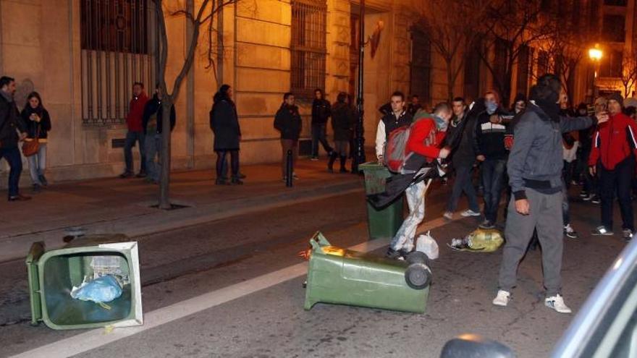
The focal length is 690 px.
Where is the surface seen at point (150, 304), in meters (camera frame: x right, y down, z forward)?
(-1.50, 1.12, 6.18)

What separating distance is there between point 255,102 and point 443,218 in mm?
8789

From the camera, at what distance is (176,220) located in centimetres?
1045

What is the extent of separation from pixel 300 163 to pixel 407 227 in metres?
11.1

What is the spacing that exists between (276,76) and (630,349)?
17715 mm

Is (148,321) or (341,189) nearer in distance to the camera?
(148,321)

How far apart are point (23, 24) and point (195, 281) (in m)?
8.00

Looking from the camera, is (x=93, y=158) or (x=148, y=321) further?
(x=93, y=158)

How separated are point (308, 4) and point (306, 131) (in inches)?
147

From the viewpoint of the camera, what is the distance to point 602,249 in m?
8.80

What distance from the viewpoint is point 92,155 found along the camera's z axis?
14102 millimetres

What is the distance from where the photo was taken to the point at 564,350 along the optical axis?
5.77 ft

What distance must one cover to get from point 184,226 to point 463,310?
205 inches

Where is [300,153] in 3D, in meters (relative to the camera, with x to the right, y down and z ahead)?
(-0.54, -0.74, 20.12)

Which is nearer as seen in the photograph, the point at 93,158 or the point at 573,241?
the point at 573,241

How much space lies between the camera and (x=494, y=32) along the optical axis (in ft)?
90.2

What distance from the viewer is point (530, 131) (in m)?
5.69

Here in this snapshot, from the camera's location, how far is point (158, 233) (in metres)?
9.61

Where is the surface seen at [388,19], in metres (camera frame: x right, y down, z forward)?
(2.43, -5.54, 24.08)

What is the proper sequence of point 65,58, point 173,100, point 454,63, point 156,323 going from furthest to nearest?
1. point 454,63
2. point 65,58
3. point 173,100
4. point 156,323

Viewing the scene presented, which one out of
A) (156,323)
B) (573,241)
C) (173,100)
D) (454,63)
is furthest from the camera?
(454,63)

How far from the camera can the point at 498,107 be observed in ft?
32.0

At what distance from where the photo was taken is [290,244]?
8844 mm
